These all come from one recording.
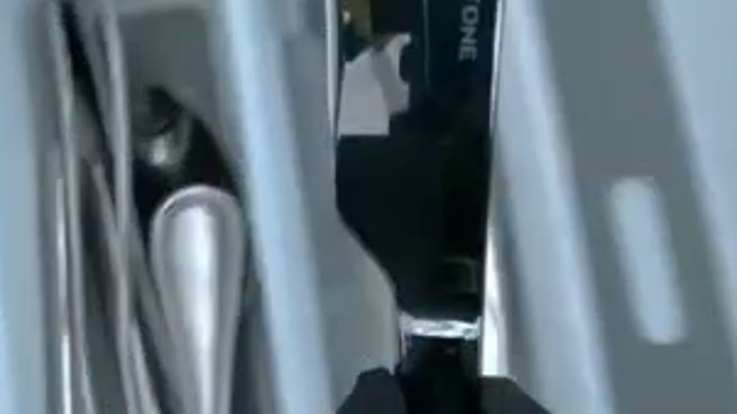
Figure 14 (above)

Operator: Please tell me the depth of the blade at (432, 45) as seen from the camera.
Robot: In this image, the depth of the blade at (432, 45) is roughly 9.3 cm.
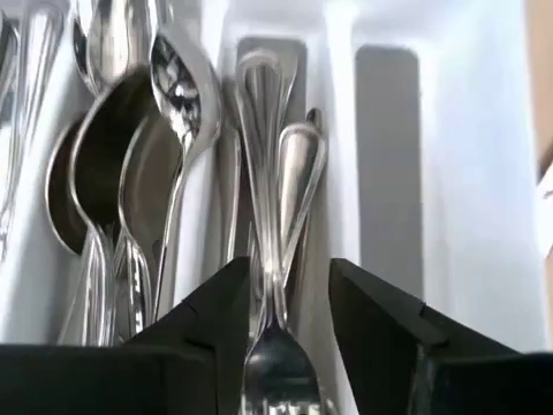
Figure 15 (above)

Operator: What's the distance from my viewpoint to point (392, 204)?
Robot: Relative to the camera, point (392, 204) sits at a depth of 17.7 cm.
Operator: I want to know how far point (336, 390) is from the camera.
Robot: Point (336, 390) appears at a camera distance of 13.4 cm.
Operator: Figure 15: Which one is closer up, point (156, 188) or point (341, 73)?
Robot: Point (156, 188) and point (341, 73) differ in depth, and the closer of them is point (156, 188).
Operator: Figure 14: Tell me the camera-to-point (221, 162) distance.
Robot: From the lens, point (221, 162) is about 19.0 cm away.
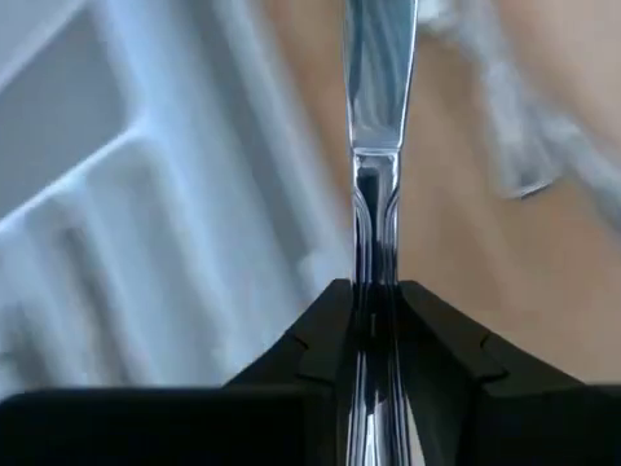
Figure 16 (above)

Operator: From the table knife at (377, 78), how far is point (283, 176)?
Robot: The segment joining the table knife at (377, 78) and point (283, 176) has a length of 11.6 cm.
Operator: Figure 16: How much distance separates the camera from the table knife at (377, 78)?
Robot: The depth of the table knife at (377, 78) is 9.5 cm.
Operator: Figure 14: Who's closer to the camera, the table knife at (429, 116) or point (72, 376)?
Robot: Comparing how far the table knife at (429, 116) and point (72, 376) are from the camera, the nearer is the table knife at (429, 116).
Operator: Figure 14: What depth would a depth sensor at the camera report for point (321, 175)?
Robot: The depth of point (321, 175) is 20.3 cm.
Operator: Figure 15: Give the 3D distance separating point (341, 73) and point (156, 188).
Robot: distance from point (341, 73) to point (156, 188) is roughly 9.5 cm
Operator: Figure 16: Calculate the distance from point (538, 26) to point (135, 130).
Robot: In the real scene, point (538, 26) and point (135, 130) are separated by 21.0 cm, point to point.
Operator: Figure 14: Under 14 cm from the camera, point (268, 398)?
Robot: no
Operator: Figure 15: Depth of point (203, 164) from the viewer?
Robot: The distance from the camera to point (203, 164) is 13.8 cm.
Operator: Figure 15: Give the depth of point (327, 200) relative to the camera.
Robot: The camera is separated from point (327, 200) by 15.5 cm.
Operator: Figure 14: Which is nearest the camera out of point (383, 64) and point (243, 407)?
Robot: Of point (383, 64) and point (243, 407), the lower depth value goes to point (383, 64).
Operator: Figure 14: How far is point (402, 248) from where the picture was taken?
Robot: Looking through the camera, point (402, 248) is about 9.4 cm away.
